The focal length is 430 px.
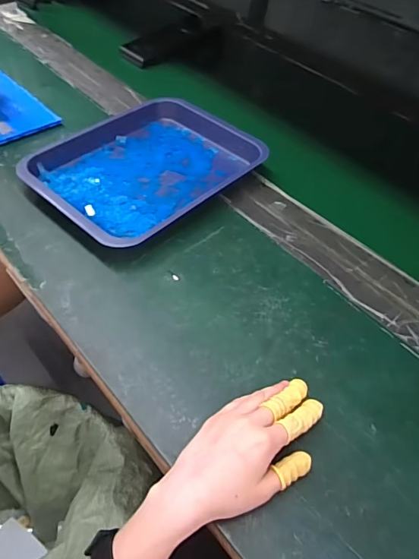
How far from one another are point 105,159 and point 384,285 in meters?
0.40

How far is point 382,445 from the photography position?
368mm

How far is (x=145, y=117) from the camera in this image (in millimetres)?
668

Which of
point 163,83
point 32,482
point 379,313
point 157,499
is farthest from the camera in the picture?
point 163,83

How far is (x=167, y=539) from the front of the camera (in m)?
0.30

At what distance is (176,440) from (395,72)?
125.8 centimetres

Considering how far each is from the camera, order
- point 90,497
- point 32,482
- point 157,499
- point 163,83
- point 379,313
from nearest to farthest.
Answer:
point 157,499 < point 379,313 < point 90,497 < point 32,482 < point 163,83

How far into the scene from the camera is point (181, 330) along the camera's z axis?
1.412 feet

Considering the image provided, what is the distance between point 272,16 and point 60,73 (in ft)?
3.48

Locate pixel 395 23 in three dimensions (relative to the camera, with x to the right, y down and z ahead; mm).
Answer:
(525, -719, 1199)

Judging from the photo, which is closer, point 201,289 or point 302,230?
point 201,289

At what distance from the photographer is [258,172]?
24.31 inches

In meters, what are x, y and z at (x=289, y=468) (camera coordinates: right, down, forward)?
(0.062, 0.146, 0.330)

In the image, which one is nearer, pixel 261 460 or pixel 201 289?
pixel 261 460

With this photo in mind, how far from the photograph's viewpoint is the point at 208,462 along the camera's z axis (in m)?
0.31

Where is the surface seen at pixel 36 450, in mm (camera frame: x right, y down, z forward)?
(-283, 280, 698)

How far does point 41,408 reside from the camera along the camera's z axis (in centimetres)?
67.6

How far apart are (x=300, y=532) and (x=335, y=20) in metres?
1.48

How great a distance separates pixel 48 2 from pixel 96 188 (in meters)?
0.75

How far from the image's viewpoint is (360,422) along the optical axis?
1.244 ft

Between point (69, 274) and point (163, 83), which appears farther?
point (163, 83)

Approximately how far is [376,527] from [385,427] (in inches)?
3.26

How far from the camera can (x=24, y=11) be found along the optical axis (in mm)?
980
